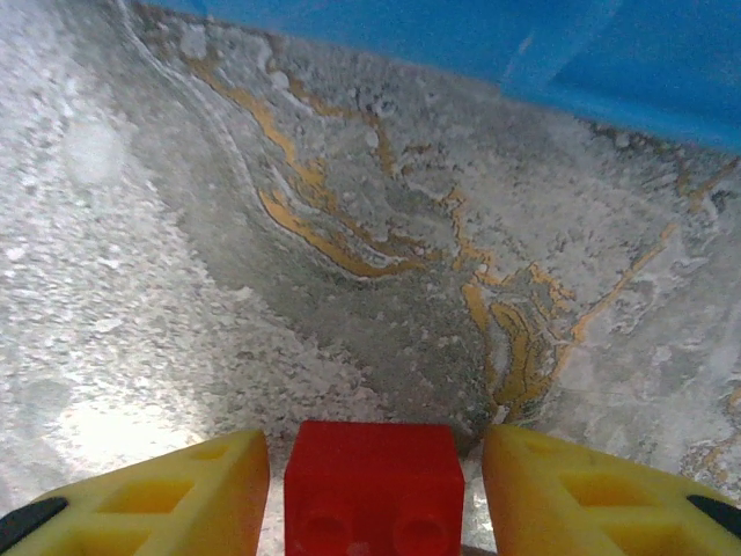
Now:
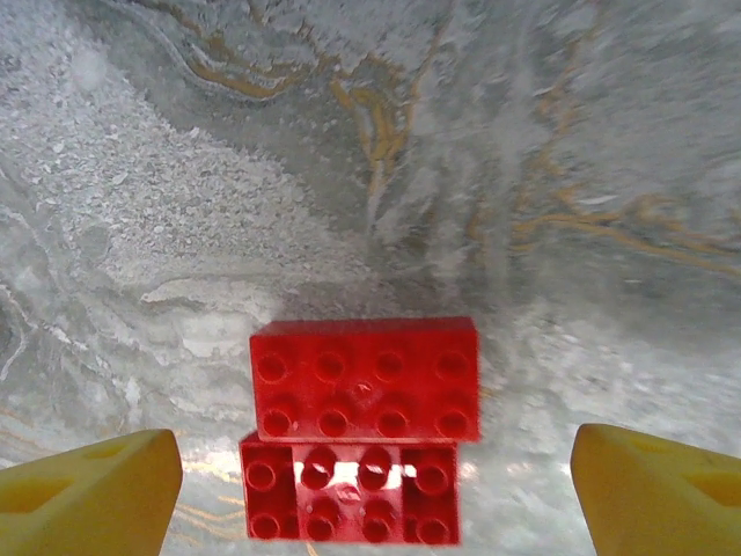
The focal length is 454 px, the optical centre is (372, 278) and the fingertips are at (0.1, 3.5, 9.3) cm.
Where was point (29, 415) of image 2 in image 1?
out of view
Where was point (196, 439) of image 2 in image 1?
out of view
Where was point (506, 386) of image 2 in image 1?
out of view
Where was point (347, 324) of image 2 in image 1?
out of view
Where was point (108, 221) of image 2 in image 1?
[74, 379]
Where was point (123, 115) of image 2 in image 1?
[135, 236]
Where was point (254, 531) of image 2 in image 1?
out of view
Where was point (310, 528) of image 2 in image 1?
out of view
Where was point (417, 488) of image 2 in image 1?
out of view
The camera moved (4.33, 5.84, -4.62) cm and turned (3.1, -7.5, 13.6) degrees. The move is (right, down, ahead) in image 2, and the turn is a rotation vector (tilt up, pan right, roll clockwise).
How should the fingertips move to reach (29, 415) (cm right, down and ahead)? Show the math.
Match in image 1: out of view, so can't triangulate
Depth: about 16.0 cm
Right of the camera = (x - centre x) * depth / focal length = (29 - 372) * 16.0 / 454 = -12.1 cm
Down from the camera = (y - centre y) * depth / focal length = (415 - 278) * 16.0 / 454 = 4.8 cm
From the fingertips = (right, down, depth) - fingertips = (-12.1, 4.8, 16.0) - (0.1, 3.5, 9.3) = (-12.2, 1.3, 6.7) cm
If I closed now, would that point be between the fingertips? no
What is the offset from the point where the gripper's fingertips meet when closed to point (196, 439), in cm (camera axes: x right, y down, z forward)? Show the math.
Match in image 1: out of view, so can't triangulate
Depth: about 15.4 cm
Right of the camera = (x - centre x) * depth / focal length = (196 - 372) * 15.4 / 454 = -6.0 cm
Down from the camera = (y - centre y) * depth / focal length = (439 - 278) * 15.4 / 454 = 5.5 cm
From the fingertips = (right, down, depth) - fingertips = (-6.0, 5.5, 15.4) - (0.1, 3.5, 9.3) = (-6.1, 2.0, 6.1) cm
If I closed now, would that point be between the fingertips? no
